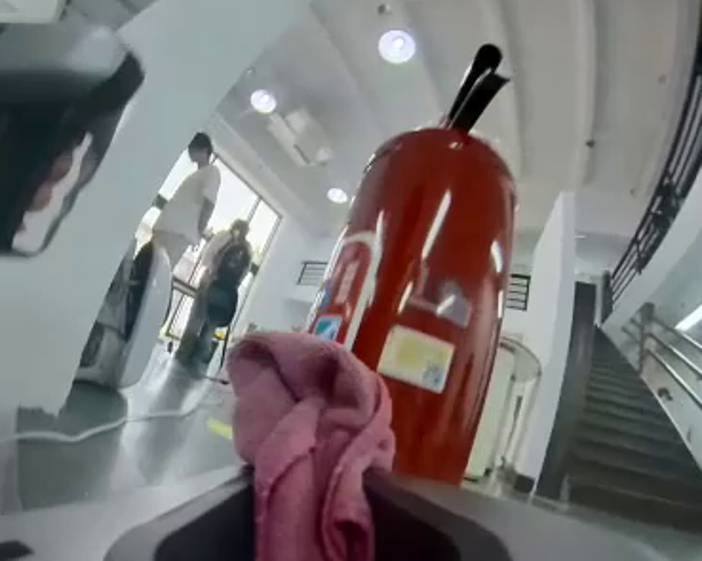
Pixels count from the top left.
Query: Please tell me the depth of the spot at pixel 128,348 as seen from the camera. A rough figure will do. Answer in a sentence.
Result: The depth is 59 cm.
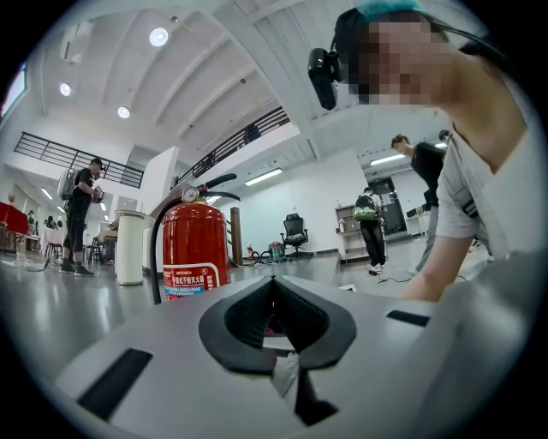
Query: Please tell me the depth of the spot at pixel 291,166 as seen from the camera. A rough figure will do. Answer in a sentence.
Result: The depth is 361 cm.
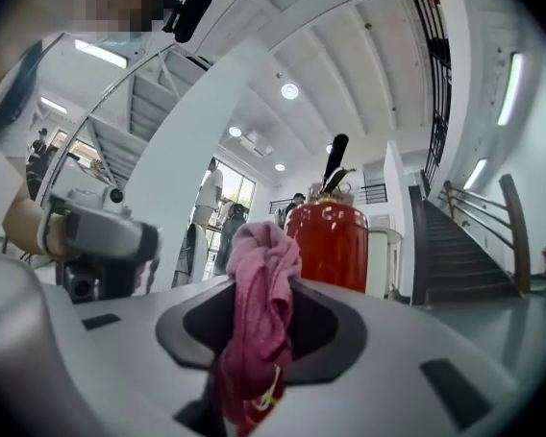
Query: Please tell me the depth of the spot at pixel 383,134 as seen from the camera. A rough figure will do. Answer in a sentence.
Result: The depth is 437 cm.
